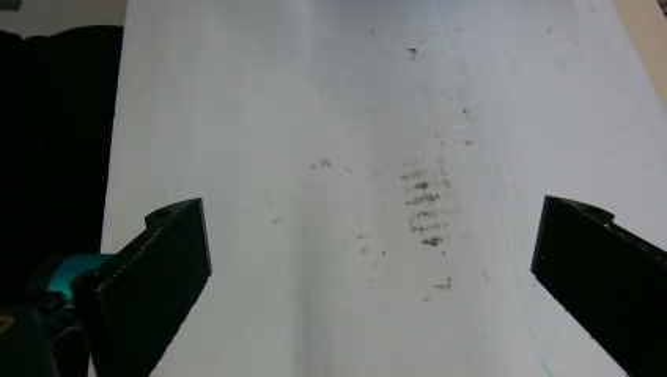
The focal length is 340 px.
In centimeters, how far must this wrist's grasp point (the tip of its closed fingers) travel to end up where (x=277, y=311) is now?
15.4

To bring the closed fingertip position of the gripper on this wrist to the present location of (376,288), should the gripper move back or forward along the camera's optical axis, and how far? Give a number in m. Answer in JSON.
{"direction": "forward", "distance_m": 0.135}

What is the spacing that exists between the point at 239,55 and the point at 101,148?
6.63 inches

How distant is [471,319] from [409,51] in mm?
239

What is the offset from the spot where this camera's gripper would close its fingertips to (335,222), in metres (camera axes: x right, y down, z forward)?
(-0.007, 0.020, 0.148)

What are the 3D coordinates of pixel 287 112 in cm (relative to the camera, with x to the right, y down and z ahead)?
(-3.9, -6.4, 28.7)

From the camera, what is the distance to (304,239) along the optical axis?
0.254 metres

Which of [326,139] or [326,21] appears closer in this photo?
[326,139]

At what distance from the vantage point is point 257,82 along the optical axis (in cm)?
29.4

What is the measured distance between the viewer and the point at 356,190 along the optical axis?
0.271 meters

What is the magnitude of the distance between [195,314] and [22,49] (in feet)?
1.153

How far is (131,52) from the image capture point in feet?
0.954

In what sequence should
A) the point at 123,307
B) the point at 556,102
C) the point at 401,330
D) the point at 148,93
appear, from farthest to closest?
the point at 556,102 → the point at 148,93 → the point at 401,330 → the point at 123,307

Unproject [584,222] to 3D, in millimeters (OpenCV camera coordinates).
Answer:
(60, 8, 80)

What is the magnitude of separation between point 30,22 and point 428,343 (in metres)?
1.399

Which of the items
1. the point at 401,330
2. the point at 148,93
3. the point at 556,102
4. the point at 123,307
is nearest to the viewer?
the point at 123,307

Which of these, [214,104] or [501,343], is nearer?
[501,343]

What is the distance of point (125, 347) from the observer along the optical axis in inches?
2.45

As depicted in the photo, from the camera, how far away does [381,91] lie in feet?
0.997

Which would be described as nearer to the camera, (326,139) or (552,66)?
(326,139)

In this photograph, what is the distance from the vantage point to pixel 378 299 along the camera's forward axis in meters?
0.245

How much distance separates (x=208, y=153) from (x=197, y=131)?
22mm

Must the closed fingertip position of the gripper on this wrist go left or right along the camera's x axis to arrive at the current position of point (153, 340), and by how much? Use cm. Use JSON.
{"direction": "left", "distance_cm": 4.6}

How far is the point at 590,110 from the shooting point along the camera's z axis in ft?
1.062

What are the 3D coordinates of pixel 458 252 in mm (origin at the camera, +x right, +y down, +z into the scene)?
(97, 50, 263)

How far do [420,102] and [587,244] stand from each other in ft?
0.796

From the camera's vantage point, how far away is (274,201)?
261mm
